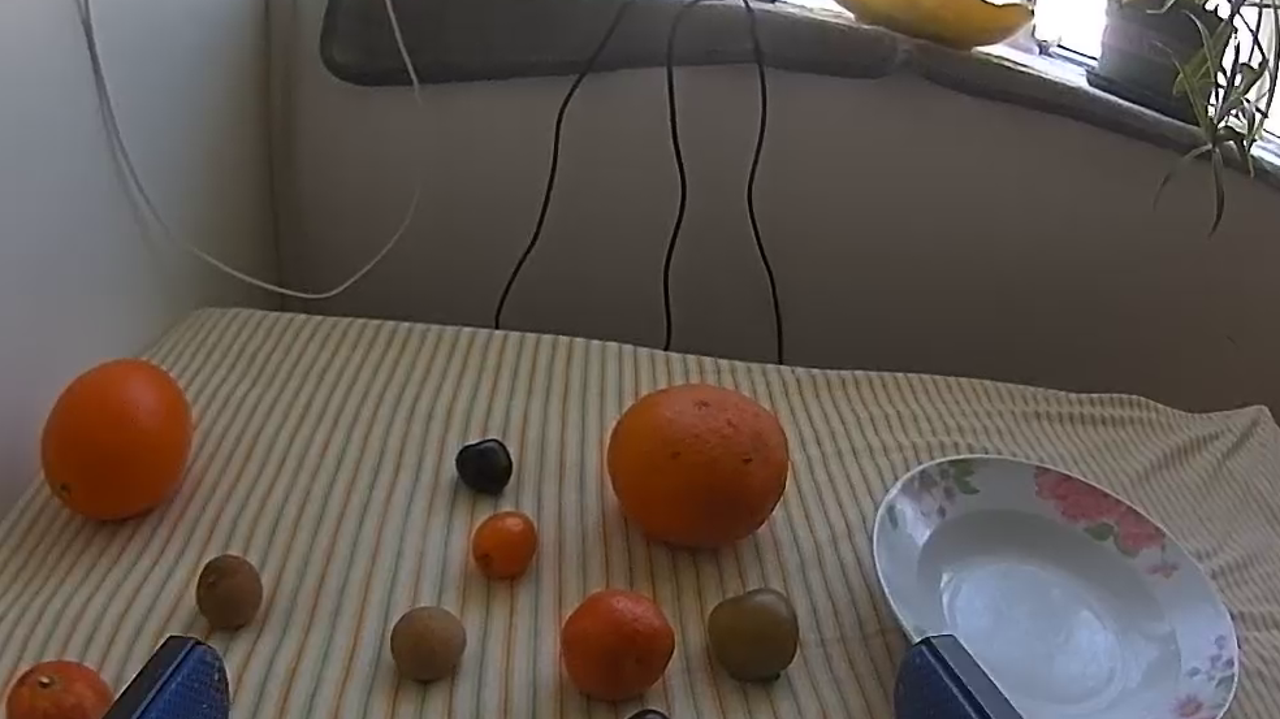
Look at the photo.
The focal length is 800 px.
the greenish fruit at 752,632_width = 3 centimetres
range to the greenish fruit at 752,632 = 26 centimetres
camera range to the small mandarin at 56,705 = 20 centimetres
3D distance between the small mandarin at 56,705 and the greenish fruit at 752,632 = 23 centimetres
